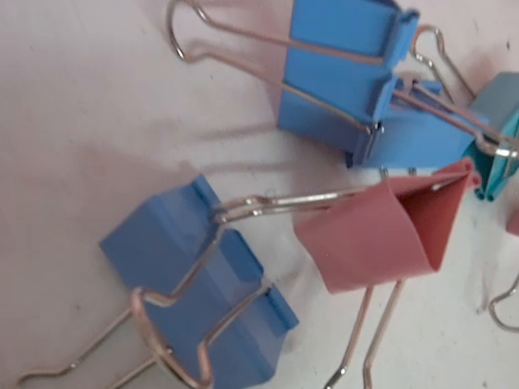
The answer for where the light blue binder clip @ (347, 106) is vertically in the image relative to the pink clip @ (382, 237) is up.
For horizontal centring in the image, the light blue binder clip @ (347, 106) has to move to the left.
